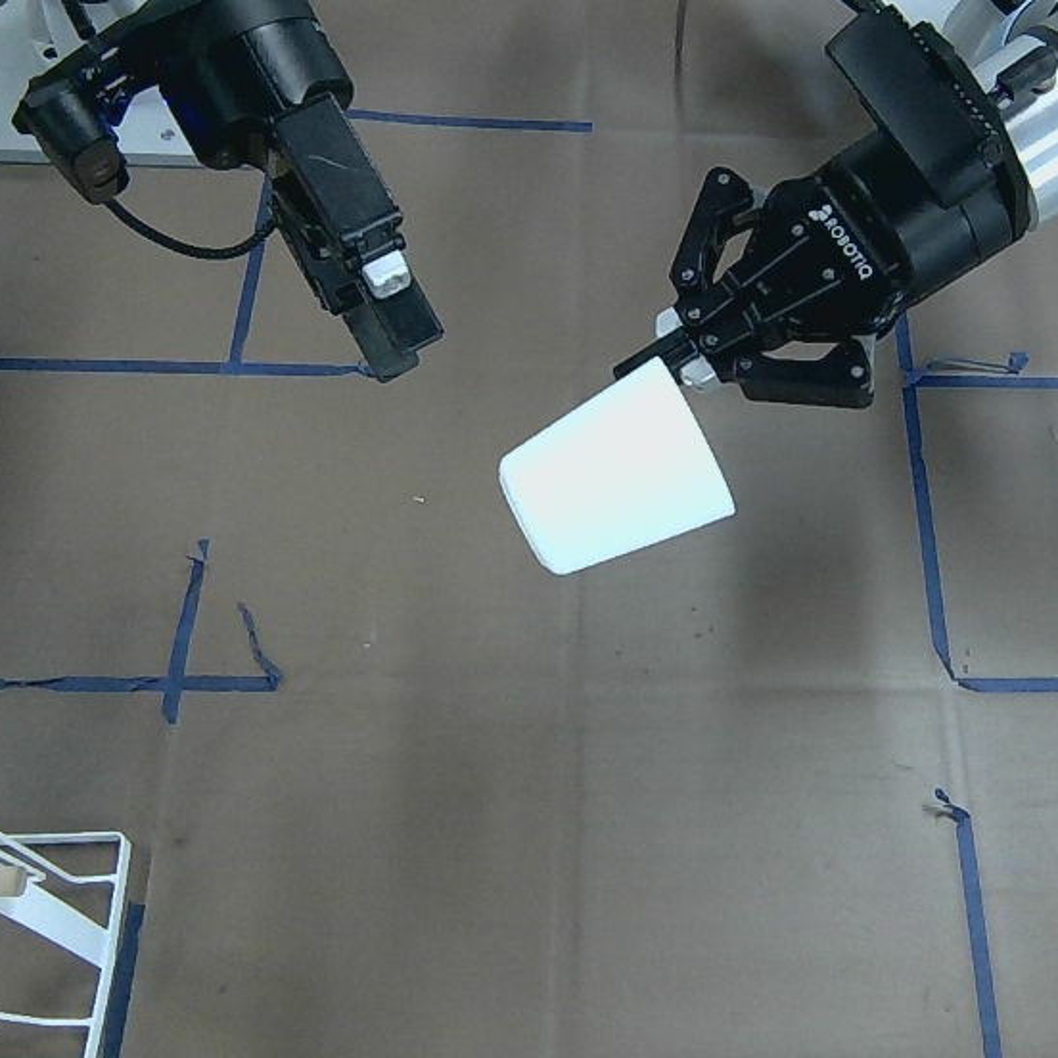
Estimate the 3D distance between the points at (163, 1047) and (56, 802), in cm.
16.4
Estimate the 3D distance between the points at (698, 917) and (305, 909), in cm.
22.8
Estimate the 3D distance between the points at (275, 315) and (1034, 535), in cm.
57.0
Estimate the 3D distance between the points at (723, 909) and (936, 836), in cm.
13.8
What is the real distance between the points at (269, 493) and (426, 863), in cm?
28.0
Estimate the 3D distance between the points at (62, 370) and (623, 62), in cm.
51.1
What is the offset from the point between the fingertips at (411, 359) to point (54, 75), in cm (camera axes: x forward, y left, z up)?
-6.9, 12.8, 10.6
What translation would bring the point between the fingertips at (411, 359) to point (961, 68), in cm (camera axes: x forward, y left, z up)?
-9.7, -22.8, 10.1
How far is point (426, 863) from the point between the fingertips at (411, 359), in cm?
34.1
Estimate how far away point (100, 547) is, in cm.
88.7
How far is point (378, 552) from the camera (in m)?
0.892
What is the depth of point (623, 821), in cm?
80.8
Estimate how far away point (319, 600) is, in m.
0.874
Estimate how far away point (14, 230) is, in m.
1.011
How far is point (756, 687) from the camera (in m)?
0.857
